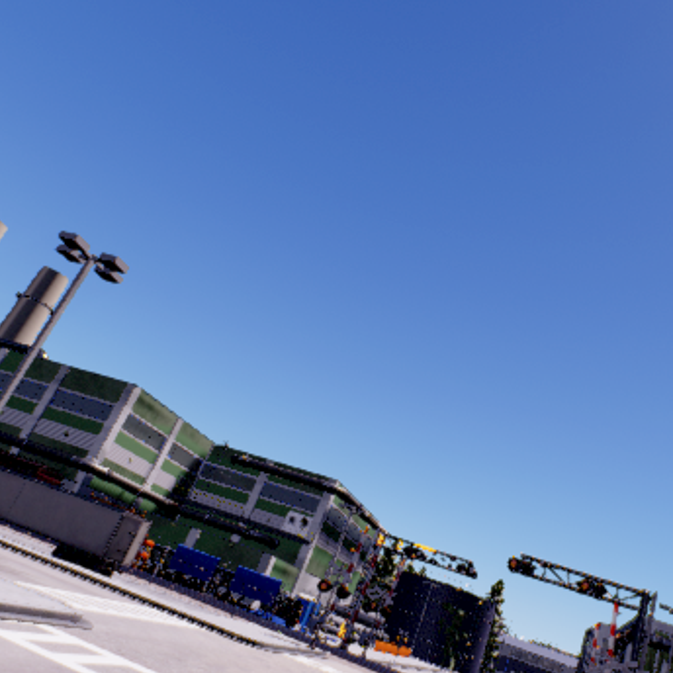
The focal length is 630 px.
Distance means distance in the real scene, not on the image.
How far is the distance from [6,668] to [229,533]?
60525mm

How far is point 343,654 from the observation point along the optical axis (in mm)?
38639

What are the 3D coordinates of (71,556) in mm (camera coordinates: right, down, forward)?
(-14650, 12749, 37101)

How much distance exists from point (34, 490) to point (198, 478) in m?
34.1

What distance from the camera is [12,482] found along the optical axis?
1622 inches

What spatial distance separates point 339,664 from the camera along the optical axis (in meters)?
35.0

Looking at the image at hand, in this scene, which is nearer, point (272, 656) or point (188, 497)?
point (272, 656)

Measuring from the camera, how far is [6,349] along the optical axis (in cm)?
6900

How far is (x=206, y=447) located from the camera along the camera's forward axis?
74217 mm

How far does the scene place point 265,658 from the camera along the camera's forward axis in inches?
995

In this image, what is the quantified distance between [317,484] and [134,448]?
18.5 metres

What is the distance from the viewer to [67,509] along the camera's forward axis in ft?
127

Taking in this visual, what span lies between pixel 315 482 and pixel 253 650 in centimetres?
4082

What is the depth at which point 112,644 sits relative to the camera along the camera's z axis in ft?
54.7

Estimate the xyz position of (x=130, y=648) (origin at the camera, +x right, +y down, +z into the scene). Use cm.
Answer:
(-534, 840, 1697)

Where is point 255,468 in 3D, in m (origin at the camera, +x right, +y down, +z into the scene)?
(-8.49, 15.17, 70.66)

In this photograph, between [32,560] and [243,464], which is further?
[243,464]

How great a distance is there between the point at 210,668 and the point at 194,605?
22.7m

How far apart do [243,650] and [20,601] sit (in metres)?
11.4

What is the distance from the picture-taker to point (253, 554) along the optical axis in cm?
5877

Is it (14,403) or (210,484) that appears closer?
(14,403)

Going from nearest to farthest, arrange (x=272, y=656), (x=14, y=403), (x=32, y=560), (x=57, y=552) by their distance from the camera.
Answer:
1. (x=272, y=656)
2. (x=32, y=560)
3. (x=57, y=552)
4. (x=14, y=403)

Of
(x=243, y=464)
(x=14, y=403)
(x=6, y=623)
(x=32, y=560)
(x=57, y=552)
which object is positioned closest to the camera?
(x=6, y=623)
